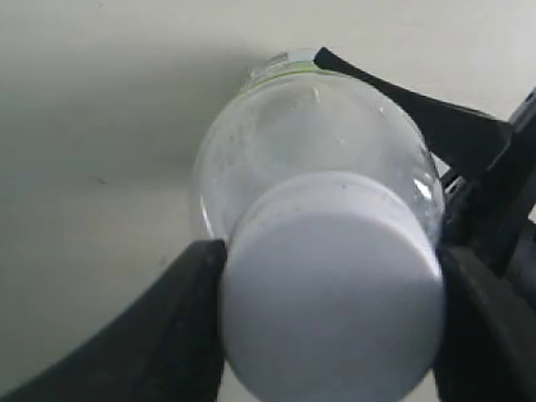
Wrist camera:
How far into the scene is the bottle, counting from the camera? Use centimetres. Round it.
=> 11cm
